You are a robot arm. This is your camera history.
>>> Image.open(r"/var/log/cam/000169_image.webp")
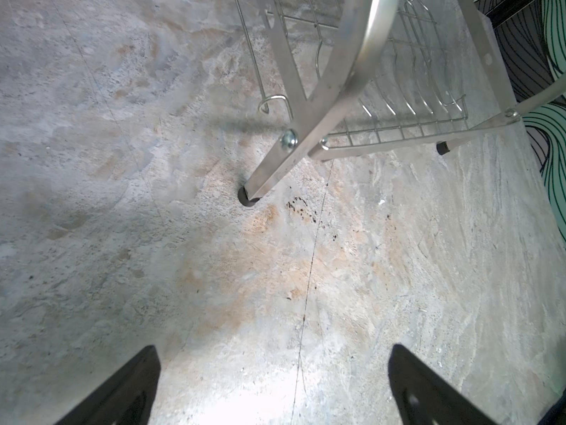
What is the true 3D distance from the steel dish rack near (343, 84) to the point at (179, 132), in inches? around 5.1 inches
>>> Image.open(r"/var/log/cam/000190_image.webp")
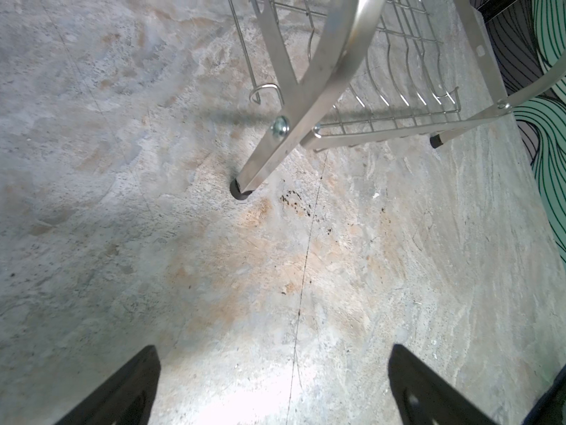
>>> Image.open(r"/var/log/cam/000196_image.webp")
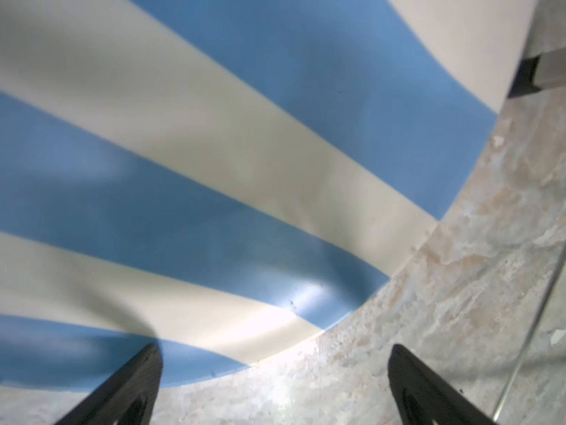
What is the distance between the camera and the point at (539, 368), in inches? around 8.2 inches
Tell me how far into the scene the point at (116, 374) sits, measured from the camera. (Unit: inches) around 2.9 inches
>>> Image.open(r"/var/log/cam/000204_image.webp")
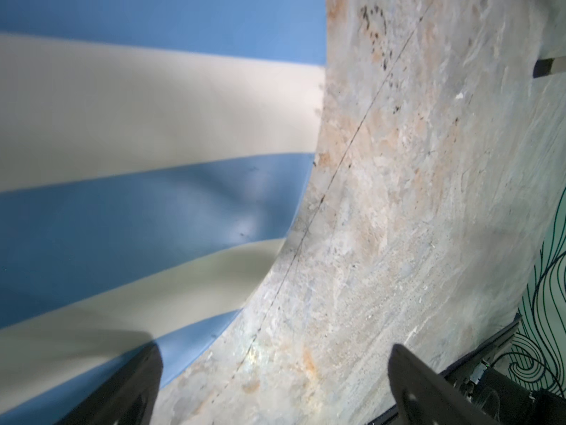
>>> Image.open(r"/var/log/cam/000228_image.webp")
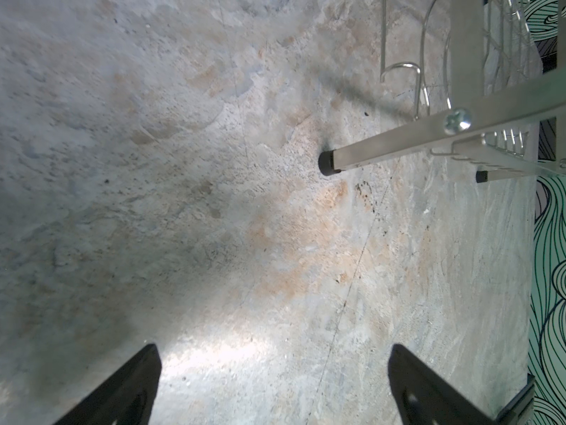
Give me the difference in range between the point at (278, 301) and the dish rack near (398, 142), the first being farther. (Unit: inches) around 1.0 inches
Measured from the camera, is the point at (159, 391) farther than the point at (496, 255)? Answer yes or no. no
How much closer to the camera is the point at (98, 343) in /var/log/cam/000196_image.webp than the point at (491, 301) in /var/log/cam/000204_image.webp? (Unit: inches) 12.1 inches
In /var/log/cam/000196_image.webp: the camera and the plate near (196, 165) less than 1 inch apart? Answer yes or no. no
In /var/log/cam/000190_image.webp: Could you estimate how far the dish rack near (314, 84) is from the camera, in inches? around 3.4 inches
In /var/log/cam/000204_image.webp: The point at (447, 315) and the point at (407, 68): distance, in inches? around 10.8 inches
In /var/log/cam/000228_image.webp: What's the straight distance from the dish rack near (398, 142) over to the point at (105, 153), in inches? around 5.2 inches
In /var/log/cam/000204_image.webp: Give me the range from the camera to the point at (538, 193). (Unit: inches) around 15.6 inches
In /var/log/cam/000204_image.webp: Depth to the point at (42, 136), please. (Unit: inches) around 2.4 inches
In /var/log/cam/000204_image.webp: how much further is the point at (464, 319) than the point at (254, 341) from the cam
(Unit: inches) around 8.2 inches
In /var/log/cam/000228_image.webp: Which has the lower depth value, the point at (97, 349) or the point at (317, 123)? the point at (97, 349)
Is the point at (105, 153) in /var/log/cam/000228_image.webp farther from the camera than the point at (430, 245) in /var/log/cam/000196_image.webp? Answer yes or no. no
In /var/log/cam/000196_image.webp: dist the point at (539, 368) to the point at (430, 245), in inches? around 7.5 inches
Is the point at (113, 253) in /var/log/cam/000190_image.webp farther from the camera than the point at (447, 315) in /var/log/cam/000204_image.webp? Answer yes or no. no
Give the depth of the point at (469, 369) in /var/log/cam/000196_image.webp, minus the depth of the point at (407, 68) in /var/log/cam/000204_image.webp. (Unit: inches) 1.1 inches
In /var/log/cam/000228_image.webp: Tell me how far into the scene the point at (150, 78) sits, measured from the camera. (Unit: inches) around 4.1 inches
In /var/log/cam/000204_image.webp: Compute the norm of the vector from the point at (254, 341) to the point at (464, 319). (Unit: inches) around 13.5 inches
